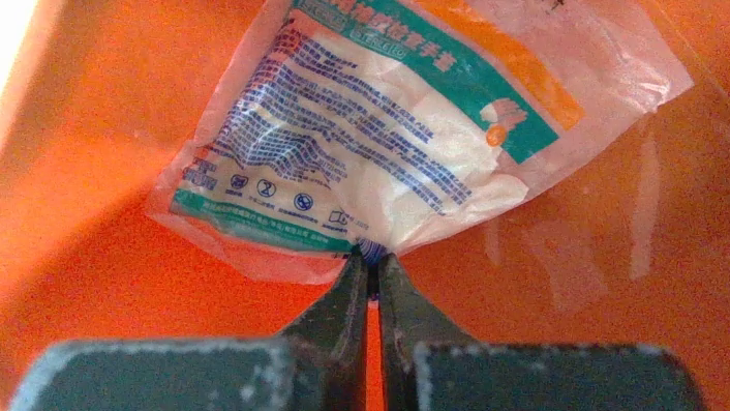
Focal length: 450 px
1. What is the projected distance from the fingertips to the glove packet at pixel (378,134) along the approach direction?
Roughly 1.2 centimetres ahead of the tips.
